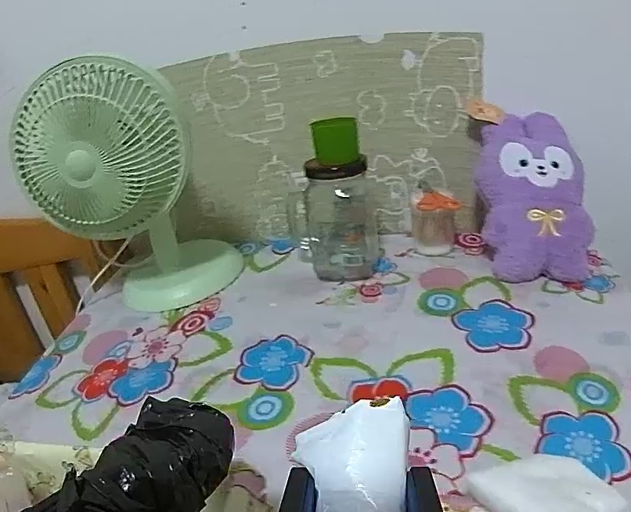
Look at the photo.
**Question:** Point (x=426, y=73) vs point (x=107, y=284): is the first one nearer the camera?
**Answer:** yes

**Question:** What is the distance between the camera and point (x=253, y=336)? No need to be exact.
**Answer:** Point (x=253, y=336) sits about 50 centimetres away.

**Question:** If you measured straight from point (x=388, y=137) to point (x=426, y=73) with a ruler, what would you get? No need to be exact.
**Answer:** Around 10 centimetres.

